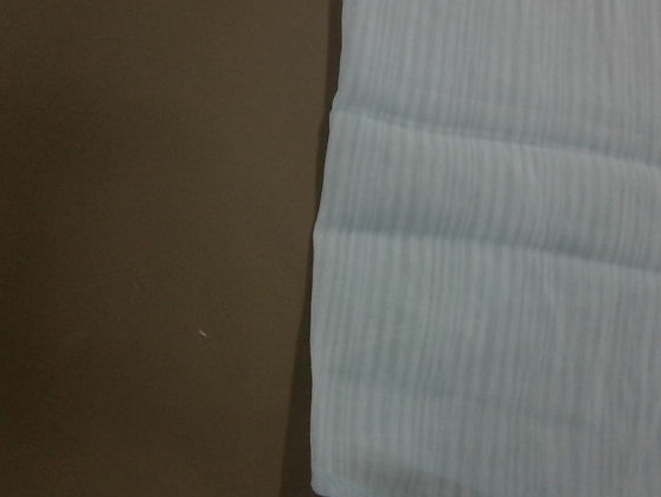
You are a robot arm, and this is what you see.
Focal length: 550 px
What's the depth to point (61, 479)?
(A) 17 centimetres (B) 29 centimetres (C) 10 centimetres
(A)

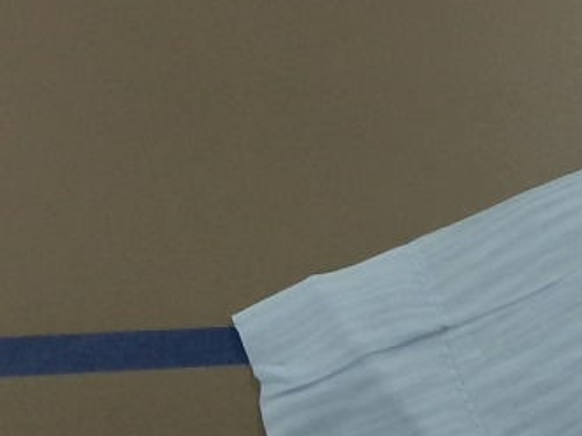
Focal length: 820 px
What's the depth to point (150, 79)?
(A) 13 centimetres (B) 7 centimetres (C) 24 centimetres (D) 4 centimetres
(C)

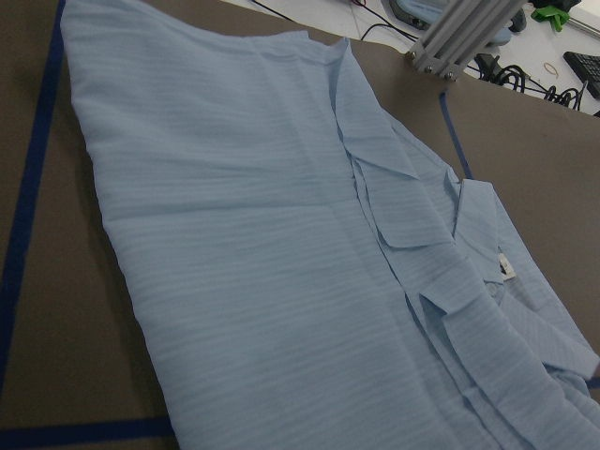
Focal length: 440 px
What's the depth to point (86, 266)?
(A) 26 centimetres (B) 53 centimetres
(A)

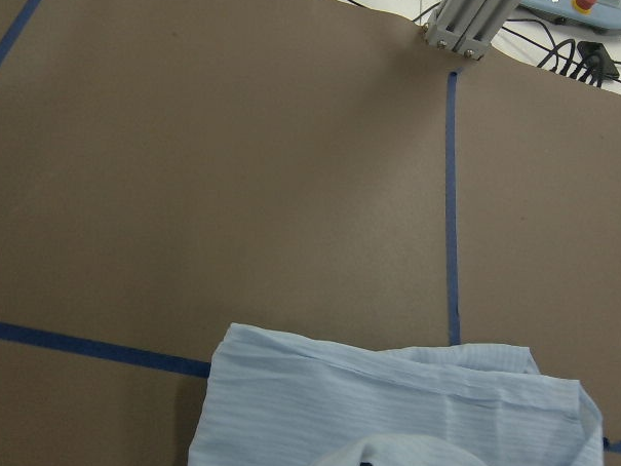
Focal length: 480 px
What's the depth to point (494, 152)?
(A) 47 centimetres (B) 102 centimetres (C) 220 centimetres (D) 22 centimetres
(A)

